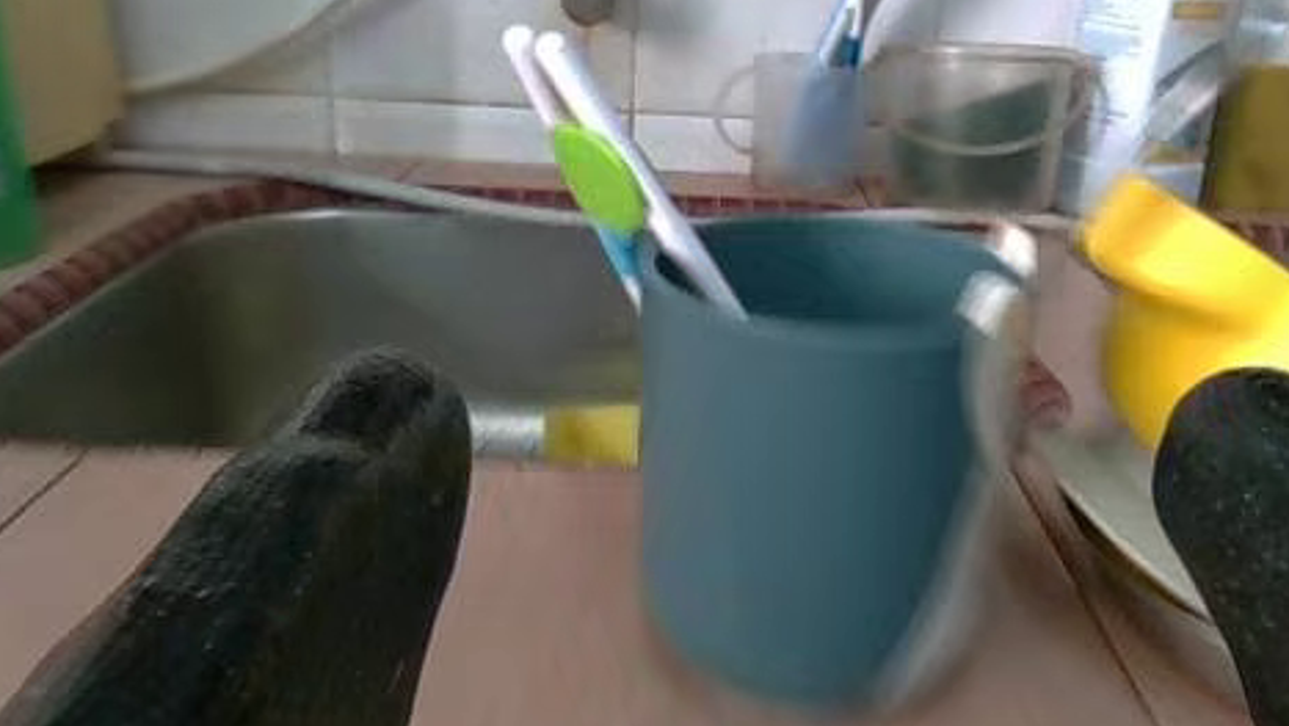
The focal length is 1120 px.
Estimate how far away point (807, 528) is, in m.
0.22
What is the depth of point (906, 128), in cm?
61.3
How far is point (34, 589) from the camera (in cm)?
26.6
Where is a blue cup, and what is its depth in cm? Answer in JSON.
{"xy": [818, 448], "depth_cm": 20.8}
